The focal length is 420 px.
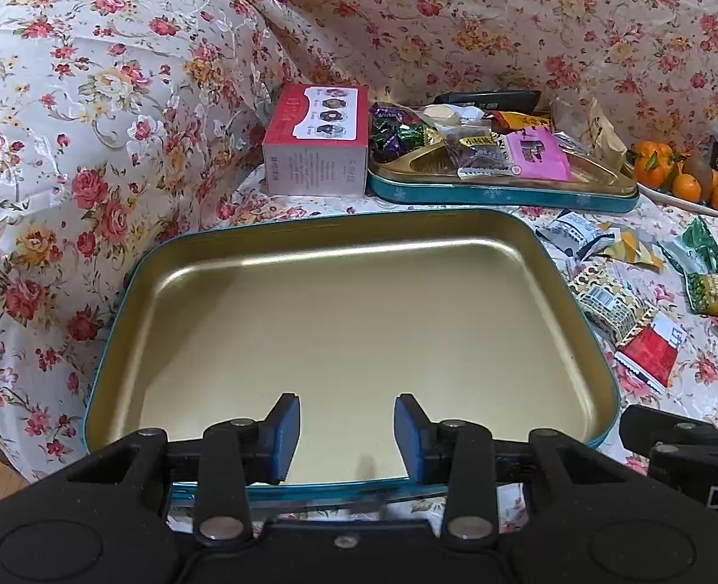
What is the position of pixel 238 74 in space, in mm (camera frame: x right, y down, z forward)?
(-117, -214, 363)

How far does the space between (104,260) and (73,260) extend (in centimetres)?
2.7

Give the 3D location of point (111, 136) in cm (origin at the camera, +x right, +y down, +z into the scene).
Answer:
(-16.1, -10.4, 22.9)

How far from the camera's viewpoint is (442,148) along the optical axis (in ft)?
1.31

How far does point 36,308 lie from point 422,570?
24.7 centimetres

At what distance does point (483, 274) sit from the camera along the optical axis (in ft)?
1.05

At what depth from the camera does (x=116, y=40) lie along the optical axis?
0.802 ft

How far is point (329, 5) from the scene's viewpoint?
0.41m

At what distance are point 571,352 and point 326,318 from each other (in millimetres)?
173

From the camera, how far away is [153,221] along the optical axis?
288mm

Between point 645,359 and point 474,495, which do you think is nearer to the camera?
point 474,495

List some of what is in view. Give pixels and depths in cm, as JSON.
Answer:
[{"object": "empty tin", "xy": [362, 342], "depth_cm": 28.0}]

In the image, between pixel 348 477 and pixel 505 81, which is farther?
pixel 505 81

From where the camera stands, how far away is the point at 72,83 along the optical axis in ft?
0.69

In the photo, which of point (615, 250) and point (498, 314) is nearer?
point (498, 314)

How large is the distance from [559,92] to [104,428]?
60.5cm

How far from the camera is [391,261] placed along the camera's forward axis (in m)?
0.33

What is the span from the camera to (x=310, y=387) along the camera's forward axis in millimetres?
255
